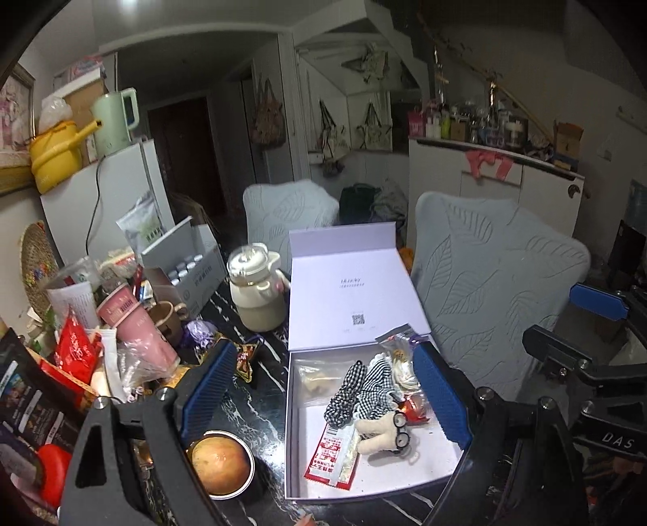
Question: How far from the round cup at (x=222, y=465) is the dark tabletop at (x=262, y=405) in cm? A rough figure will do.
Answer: The distance is about 15 cm.

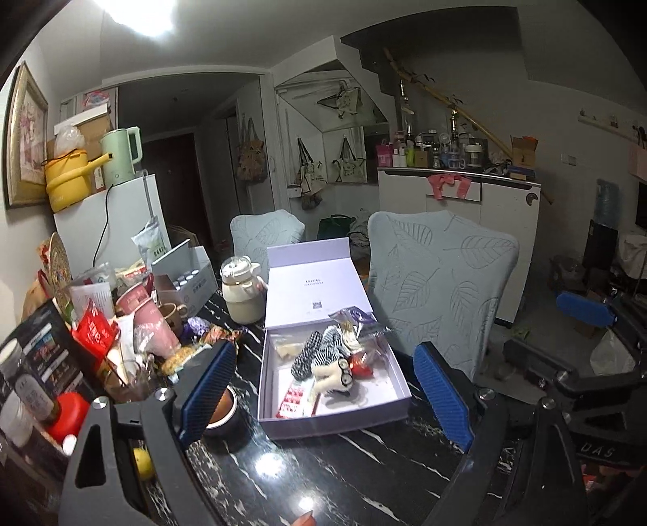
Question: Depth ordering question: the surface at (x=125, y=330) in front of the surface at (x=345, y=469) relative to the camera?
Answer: no

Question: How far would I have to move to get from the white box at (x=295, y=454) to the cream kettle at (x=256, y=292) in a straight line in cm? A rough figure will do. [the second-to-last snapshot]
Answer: Best guess: 27 cm.

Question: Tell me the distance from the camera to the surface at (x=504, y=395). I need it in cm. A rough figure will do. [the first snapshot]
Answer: The depth is 43 cm.

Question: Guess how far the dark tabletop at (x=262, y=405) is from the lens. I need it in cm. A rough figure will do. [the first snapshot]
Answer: Looks like 34 cm.

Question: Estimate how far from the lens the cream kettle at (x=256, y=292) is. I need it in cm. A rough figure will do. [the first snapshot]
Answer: Roughly 42 cm.

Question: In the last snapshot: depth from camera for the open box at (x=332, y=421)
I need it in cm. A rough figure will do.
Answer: 31 cm from the camera.

